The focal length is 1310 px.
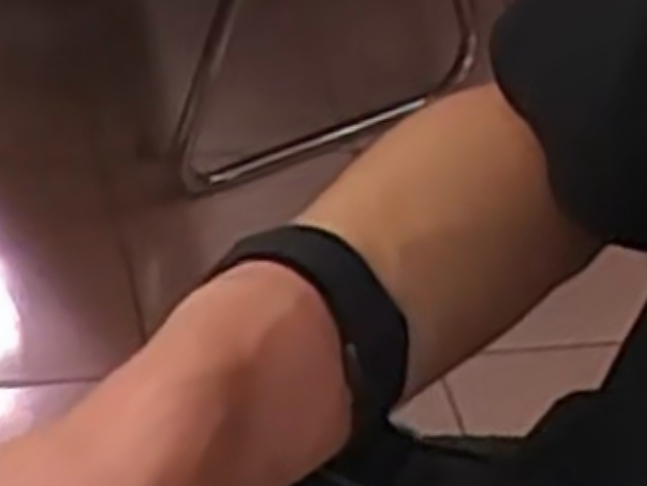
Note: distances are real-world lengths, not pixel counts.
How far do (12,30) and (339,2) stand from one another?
1.218ft

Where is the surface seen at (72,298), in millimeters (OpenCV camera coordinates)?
(-250, 56, 1293)

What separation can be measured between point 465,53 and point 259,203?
13.20 inches

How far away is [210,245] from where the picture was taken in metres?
1.37

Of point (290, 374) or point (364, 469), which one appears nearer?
point (290, 374)

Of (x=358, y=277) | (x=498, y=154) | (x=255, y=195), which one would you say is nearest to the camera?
(x=358, y=277)

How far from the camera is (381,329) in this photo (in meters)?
0.36

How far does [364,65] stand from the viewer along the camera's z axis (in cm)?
151.8

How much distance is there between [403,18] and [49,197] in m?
0.47

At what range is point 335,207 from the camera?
38.3cm

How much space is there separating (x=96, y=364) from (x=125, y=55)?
39.3 cm

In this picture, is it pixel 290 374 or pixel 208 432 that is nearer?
pixel 208 432

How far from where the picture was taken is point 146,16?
1507 mm

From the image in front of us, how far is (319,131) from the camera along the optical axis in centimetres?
147.8

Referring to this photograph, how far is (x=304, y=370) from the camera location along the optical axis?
32.7cm

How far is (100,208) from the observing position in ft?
4.48

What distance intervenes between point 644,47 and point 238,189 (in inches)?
40.91

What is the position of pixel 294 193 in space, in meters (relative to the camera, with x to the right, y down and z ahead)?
(-0.032, -0.054, 1.431)

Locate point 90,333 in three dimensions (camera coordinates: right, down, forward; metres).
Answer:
(-0.230, 0.090, 1.281)

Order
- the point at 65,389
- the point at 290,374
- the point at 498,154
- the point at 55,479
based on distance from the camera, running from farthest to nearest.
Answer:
the point at 65,389, the point at 498,154, the point at 290,374, the point at 55,479

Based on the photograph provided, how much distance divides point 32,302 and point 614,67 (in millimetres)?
972

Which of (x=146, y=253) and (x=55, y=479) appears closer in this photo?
(x=55, y=479)

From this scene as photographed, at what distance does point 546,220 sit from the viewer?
43.4 centimetres
